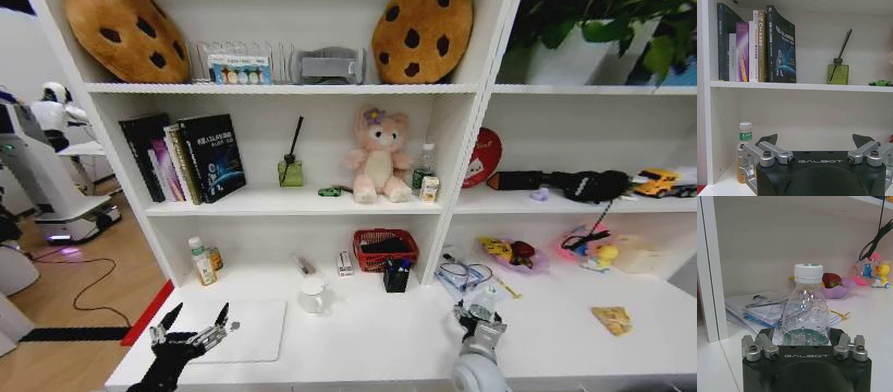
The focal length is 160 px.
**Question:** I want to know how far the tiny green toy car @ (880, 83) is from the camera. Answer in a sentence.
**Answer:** The camera is 0.599 m from the tiny green toy car @ (880, 83).

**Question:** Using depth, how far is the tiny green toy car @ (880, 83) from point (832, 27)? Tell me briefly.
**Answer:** 0.325 m or so.

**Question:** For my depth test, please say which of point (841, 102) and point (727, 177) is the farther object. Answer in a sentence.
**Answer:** Point (841, 102) is further away.

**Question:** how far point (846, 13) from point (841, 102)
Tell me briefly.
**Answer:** About 0.399 m apart.

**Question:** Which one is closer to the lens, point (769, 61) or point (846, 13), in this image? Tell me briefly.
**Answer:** Point (769, 61), I think.

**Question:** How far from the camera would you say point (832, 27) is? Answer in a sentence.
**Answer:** Point (832, 27) sits about 0.714 m away.

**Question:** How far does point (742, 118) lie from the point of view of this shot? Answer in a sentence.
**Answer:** That's 0.772 m.

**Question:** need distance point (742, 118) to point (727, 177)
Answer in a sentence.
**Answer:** It comes to 0.264 m.

